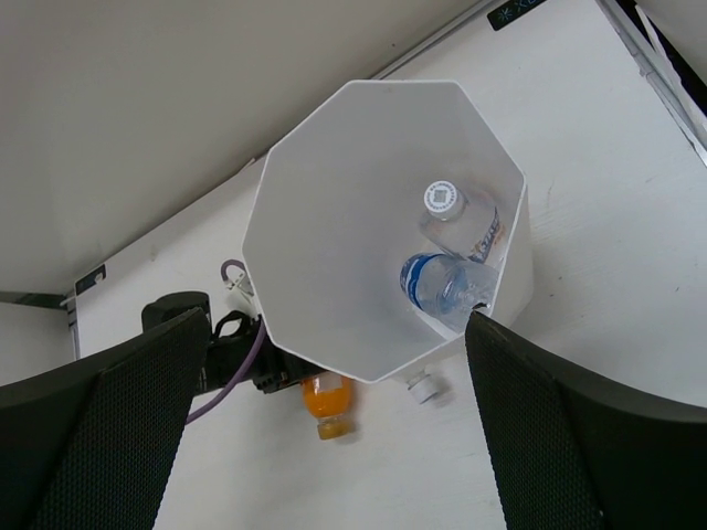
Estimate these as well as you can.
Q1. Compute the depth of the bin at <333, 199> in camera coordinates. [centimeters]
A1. about 41.9 cm

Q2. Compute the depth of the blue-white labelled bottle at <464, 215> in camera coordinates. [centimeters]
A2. about 38.5 cm

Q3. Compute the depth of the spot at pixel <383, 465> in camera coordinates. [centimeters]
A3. about 56.4 cm

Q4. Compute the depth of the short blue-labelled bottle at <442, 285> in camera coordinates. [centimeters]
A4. about 44.8 cm

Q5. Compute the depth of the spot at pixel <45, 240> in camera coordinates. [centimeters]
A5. about 80.3 cm

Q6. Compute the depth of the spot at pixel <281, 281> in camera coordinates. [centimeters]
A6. about 37.0 cm

